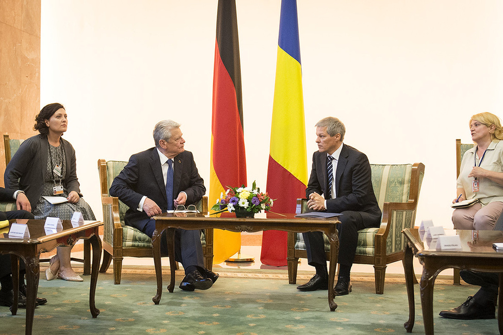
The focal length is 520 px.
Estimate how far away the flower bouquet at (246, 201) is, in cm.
315.2
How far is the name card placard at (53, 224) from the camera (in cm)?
250.6
